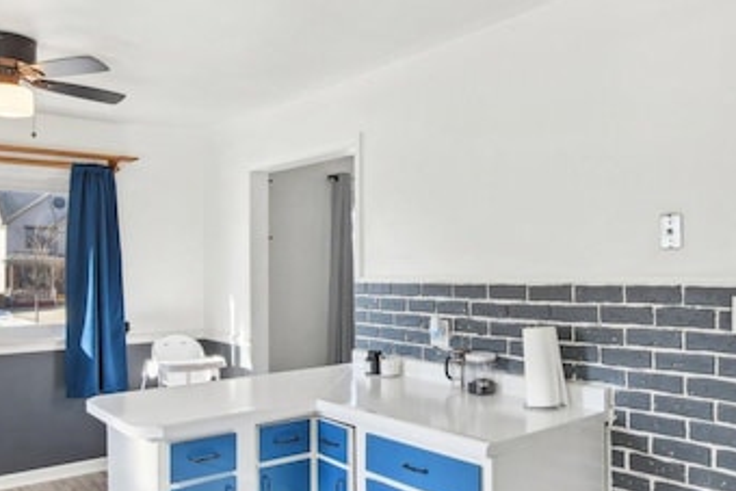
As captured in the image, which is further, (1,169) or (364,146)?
(1,169)

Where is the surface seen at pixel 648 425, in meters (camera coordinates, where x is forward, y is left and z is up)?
(2.25, -1.01, -0.64)

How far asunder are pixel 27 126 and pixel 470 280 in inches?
136

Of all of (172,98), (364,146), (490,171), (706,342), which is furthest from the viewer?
(172,98)

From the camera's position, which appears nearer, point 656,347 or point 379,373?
point 656,347

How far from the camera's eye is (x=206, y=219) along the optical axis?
5.45 m

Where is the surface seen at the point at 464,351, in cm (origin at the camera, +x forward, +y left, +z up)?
(288, -44, -47)

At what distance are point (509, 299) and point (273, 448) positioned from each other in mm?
1146

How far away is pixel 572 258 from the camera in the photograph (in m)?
2.54

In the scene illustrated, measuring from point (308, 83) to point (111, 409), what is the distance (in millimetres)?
2164

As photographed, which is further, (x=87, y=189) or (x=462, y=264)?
(x=87, y=189)

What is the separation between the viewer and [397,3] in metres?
2.73

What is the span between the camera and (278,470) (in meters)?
2.63

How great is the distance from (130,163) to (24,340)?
1451 mm

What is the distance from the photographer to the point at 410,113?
133 inches

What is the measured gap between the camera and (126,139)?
16.9 feet

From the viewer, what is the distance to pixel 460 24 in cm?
293

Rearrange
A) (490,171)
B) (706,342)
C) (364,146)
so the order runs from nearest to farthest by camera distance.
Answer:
(706,342), (490,171), (364,146)

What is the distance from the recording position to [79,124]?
498cm

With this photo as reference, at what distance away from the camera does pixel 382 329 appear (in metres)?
3.51

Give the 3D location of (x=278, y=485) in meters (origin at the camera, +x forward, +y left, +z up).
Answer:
(2.62, 0.35, -0.96)

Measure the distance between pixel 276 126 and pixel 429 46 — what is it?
1.63 meters

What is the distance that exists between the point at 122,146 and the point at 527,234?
3535 millimetres
